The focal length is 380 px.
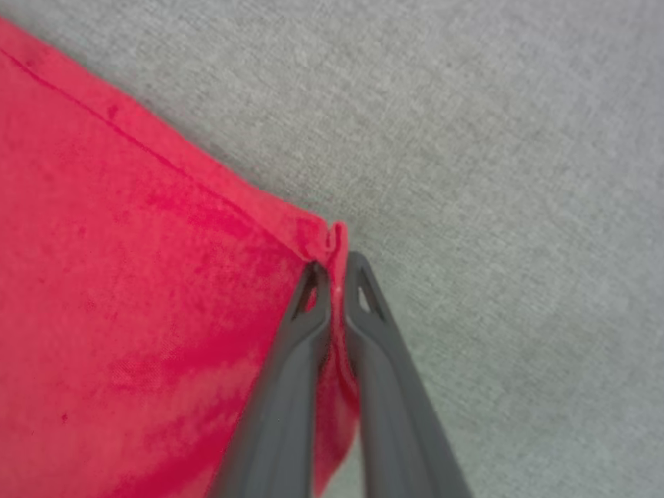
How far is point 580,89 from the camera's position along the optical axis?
0.135 m

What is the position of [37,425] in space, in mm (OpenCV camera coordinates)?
(-90, 54, 112)

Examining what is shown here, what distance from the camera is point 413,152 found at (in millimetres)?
125

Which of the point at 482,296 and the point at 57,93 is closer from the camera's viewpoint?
the point at 57,93

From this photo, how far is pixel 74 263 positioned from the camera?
111 millimetres

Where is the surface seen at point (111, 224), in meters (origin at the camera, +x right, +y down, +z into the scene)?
(-0.066, -0.008, 0.112)

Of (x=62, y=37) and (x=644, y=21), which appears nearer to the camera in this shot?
(x=62, y=37)

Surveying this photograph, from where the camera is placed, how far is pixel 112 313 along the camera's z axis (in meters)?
0.113

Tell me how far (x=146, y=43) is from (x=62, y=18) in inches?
1.00

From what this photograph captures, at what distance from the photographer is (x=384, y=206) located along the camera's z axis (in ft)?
0.409

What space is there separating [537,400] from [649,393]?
5.1 centimetres

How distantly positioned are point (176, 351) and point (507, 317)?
0.112 metres

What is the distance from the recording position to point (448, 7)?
0.410 ft

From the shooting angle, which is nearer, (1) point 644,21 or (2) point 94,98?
(2) point 94,98

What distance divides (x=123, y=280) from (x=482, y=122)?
128 mm

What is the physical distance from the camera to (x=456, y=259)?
0.130 meters

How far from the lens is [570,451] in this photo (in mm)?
143

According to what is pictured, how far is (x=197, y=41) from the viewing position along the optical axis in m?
0.113

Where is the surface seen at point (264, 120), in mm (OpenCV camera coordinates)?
(-21, -41, 117)

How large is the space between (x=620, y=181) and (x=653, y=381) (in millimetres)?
81

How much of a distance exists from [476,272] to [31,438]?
0.497 feet
